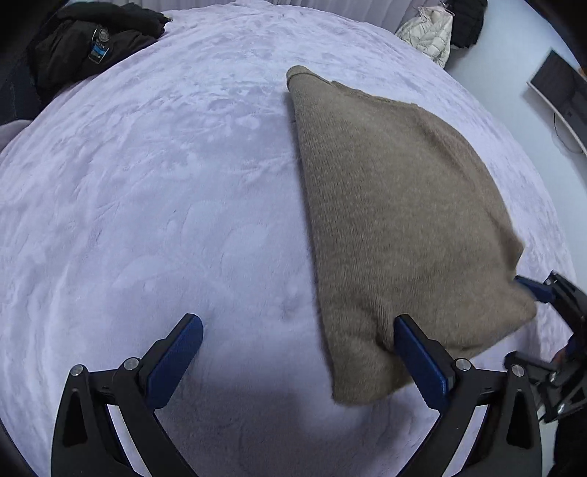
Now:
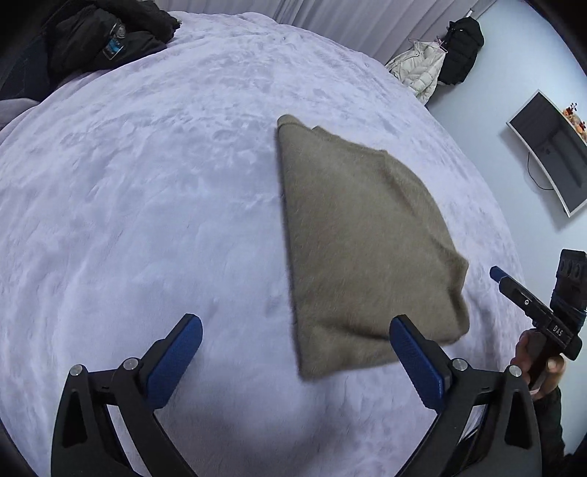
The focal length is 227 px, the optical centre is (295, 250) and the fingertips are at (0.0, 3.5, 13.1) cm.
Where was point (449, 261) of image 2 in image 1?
[506, 242]
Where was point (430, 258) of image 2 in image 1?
[489, 238]
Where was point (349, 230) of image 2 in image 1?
[390, 201]
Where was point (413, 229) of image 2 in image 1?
[468, 197]
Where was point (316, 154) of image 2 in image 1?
[338, 105]
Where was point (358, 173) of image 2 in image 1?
[391, 130]
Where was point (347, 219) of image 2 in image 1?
[386, 187]
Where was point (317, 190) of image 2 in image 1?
[344, 148]
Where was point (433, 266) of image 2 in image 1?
[492, 249]
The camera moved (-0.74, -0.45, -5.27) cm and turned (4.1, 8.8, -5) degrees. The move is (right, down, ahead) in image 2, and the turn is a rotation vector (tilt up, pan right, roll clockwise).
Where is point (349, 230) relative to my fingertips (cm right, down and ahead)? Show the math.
In image 1: (390, 201)
Lens distortion: too large to triangulate
Depth ≈ 19.3 cm
Right of the camera = (x - centre x) × depth / focal length = (349 - 295) × 19.3 / 227 = 4.6 cm
Down from the camera = (y - centre y) × depth / focal length = (230 - 250) × 19.3 / 227 = -1.7 cm
From the fingertips = (right, down, depth) - fingertips = (4.6, -1.7, 19.3) - (0.0, 3.5, 13.1) = (4.6, -5.2, 6.2) cm
Between the fingers? no
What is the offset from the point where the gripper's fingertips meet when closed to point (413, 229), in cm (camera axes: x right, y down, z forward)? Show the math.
In image 1: (468, 197)
Lens distortion: too large to triangulate
Depth ≈ 22.8 cm
Right of the camera ≈ 13.2 cm
Down from the camera ≈ -2.4 cm
From the fingertips = (right, down, depth) - fingertips = (13.2, -2.4, 22.8) - (0.0, 3.5, 13.1) = (13.2, -5.9, 9.7) cm
Between the fingers? no
